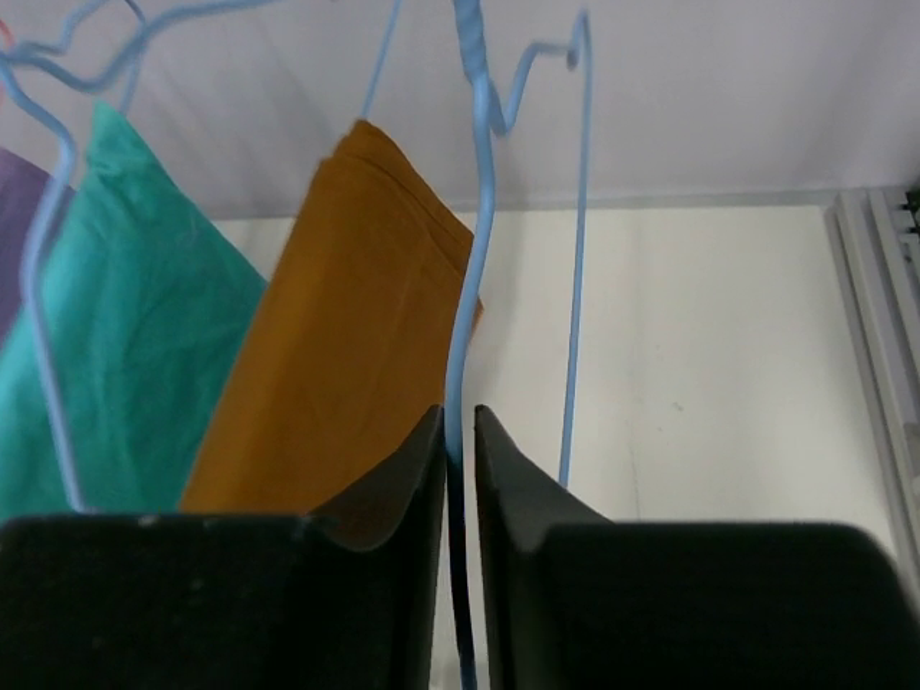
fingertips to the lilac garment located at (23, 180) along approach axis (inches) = 9.4
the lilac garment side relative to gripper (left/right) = left
